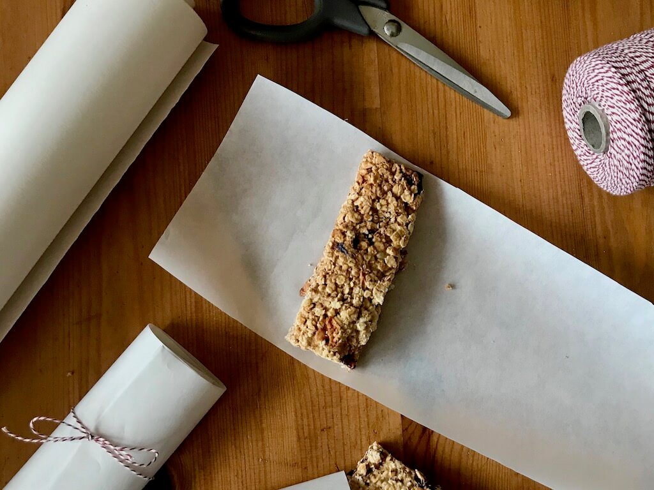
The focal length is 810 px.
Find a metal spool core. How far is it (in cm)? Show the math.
Position in the image: (594, 127)
Edges: (587, 104), (601, 154)
Span in the image = √((601 − 587)² + (154 − 104)²) = 52 px
Real span ≈ 2.5 cm
Depth = focal length × real span ÷ span in the image = 810 × 2.5 ÷ 52 = 38.9 cm
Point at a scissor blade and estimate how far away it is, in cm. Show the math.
Position in the image: (431, 57)
Edges: (359, 6), (509, 115)
Span in the image = √((509 − 359)² + (115 − 6)²) = 185 px
Real span ≈ 9.5 cm
Depth = focal length × real span ÷ span in the image = 810 × 9.5 ÷ 185 = 41.6 cm
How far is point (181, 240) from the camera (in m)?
0.416
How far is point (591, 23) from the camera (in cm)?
42.7
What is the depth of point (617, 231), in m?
0.425
